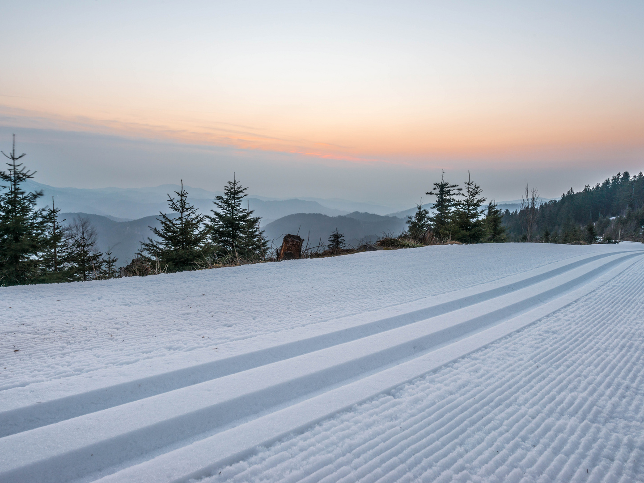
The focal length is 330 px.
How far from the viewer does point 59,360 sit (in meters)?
1.75

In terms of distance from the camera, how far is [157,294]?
10.1ft

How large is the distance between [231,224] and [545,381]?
12.1 m

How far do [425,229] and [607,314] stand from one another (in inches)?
343

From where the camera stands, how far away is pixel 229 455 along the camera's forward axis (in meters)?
1.12

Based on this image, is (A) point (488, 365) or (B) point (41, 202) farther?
(B) point (41, 202)

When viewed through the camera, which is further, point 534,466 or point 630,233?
point 630,233

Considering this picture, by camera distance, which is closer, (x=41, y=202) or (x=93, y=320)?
(x=93, y=320)

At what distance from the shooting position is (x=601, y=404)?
57.6 inches

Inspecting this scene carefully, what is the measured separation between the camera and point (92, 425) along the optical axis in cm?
125

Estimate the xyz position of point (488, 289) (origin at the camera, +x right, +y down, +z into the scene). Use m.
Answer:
(1.74, 0.50, 3.46)

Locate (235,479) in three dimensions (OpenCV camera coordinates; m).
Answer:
(-0.27, 0.75, 1.03)

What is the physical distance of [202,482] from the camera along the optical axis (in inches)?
39.8

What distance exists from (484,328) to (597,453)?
4.36ft

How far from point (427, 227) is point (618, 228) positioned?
62.7m

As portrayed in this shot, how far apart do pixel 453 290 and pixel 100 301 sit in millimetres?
3338

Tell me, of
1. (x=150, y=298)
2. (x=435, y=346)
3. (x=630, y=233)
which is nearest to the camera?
(x=435, y=346)

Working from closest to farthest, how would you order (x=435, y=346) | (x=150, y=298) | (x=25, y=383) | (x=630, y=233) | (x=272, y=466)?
1. (x=272, y=466)
2. (x=25, y=383)
3. (x=435, y=346)
4. (x=150, y=298)
5. (x=630, y=233)

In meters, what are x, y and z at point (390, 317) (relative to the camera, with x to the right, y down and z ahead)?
(0.52, 0.58, 2.51)

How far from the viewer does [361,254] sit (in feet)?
19.3

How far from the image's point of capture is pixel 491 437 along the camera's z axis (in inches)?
48.6

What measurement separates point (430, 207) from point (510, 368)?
2249 centimetres

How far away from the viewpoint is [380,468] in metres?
1.07
